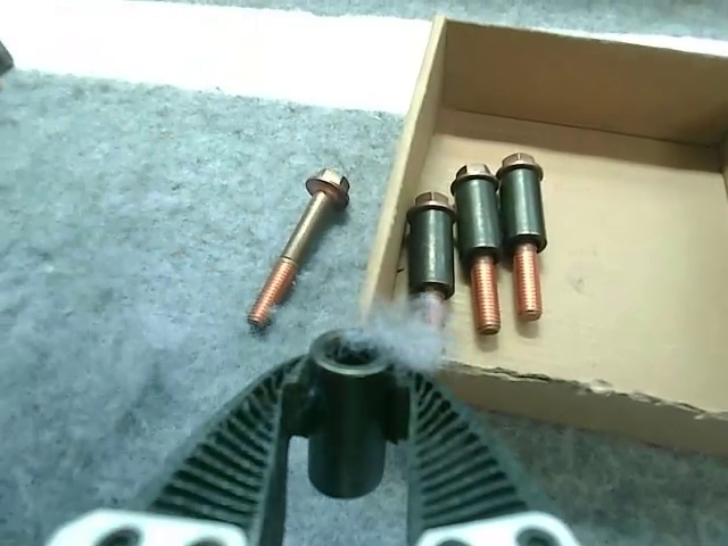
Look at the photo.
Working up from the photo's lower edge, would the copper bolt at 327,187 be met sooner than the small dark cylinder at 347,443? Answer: no
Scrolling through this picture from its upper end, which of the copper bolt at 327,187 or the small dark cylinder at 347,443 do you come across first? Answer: the copper bolt
